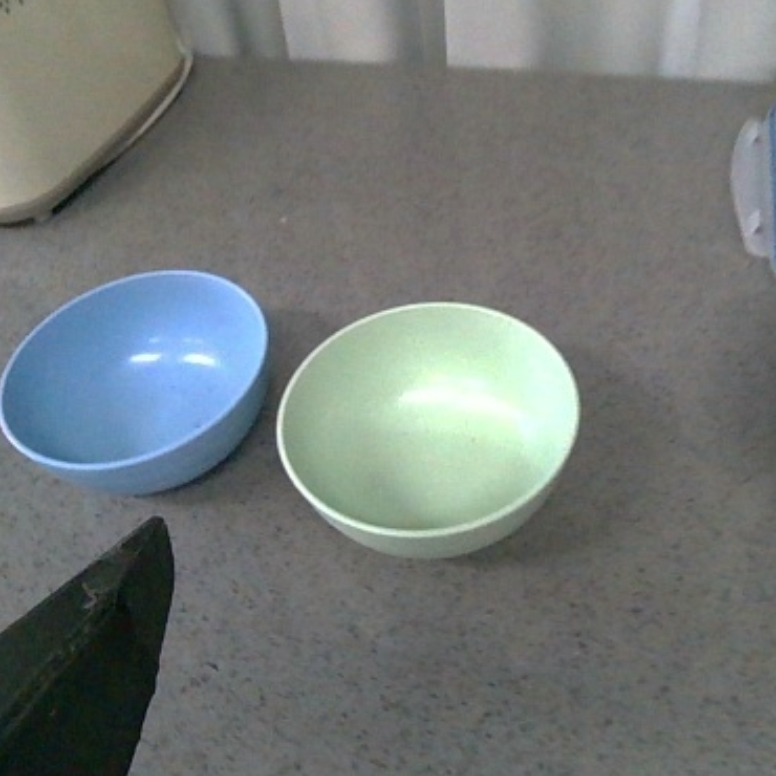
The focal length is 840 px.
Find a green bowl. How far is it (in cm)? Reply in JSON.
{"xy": [430, 418], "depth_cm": 42.4}
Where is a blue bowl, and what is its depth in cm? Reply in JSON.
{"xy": [131, 391], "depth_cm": 45.2}
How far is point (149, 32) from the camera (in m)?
0.664
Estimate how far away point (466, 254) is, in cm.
52.8
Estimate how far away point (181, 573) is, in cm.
38.3
